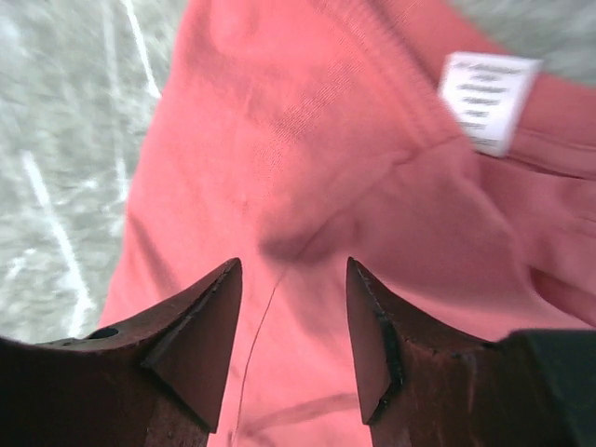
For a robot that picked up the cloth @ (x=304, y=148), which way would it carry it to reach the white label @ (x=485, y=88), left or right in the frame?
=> right
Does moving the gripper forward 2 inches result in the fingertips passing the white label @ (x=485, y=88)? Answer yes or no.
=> yes
